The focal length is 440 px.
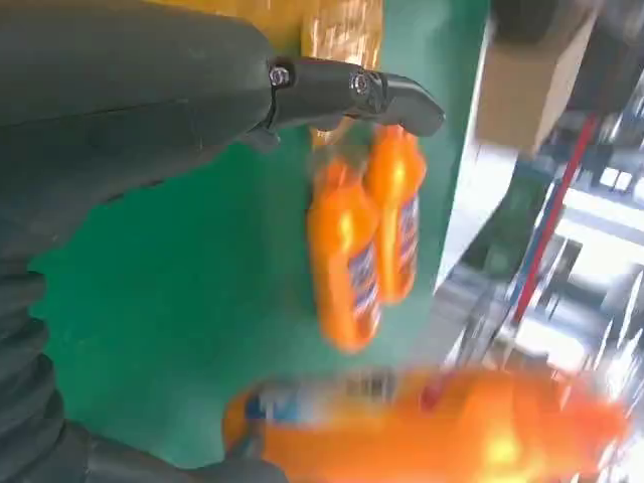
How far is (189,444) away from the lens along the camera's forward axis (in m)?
0.479

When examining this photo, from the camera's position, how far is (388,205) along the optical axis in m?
0.521

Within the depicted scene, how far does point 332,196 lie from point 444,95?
369 millimetres

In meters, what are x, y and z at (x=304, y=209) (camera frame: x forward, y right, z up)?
(0.484, -0.019, 0.035)

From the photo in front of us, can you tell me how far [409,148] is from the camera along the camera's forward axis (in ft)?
1.697

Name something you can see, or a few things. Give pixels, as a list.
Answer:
- lifted bottle (438, 427)

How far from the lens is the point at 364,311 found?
0.547 m

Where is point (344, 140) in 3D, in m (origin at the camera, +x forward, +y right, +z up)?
(0.478, 0.026, 0.111)

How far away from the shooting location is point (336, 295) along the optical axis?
1.657 feet

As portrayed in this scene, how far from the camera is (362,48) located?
451 mm

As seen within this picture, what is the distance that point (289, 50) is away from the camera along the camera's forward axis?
369 millimetres

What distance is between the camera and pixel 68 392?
0.319m
